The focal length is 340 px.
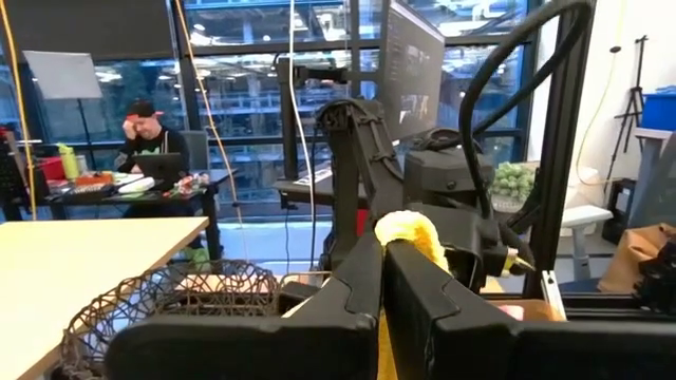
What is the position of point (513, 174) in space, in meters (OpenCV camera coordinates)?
(0.484, -0.053, 0.953)

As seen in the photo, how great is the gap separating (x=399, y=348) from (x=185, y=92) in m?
3.581

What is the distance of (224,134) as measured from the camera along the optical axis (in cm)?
334.7

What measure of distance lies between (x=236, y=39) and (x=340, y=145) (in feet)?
10.288

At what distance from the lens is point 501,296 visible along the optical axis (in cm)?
64.3

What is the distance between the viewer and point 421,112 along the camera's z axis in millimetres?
1158

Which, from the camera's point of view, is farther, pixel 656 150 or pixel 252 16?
pixel 252 16

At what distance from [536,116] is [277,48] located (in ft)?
7.894

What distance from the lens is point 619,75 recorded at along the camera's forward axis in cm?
265.3

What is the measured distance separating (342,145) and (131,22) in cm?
342.0

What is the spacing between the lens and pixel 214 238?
88.35 inches

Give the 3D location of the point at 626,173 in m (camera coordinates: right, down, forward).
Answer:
(2.403, -0.167, 2.843)

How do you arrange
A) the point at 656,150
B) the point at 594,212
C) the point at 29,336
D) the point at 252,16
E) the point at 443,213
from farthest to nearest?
1. the point at 252,16
2. the point at 656,150
3. the point at 594,212
4. the point at 29,336
5. the point at 443,213

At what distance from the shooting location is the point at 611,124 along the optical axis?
2.758 meters

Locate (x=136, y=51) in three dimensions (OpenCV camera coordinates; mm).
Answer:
(-1850, -1290, 3065)

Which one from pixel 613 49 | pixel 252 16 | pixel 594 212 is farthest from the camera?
pixel 252 16

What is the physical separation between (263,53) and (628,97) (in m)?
3.116

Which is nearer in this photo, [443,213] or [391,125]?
[443,213]

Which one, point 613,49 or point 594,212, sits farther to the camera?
point 613,49

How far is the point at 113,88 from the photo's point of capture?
313.4 centimetres

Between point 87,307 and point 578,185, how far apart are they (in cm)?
331.9

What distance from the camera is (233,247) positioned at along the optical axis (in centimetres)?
284.1

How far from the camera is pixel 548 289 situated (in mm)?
585
